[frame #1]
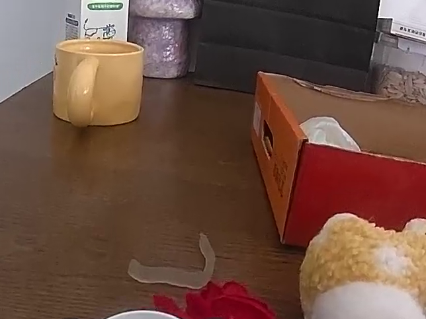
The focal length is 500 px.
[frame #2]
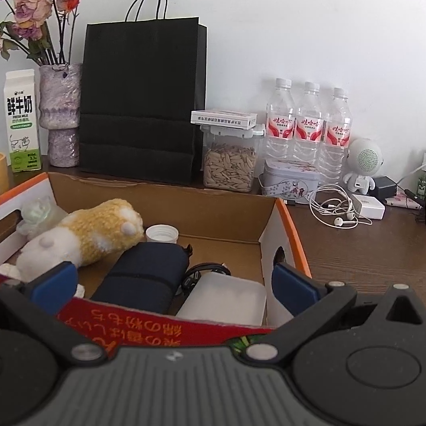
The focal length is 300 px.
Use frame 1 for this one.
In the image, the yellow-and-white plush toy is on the right.
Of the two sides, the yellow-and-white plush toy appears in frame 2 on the left.
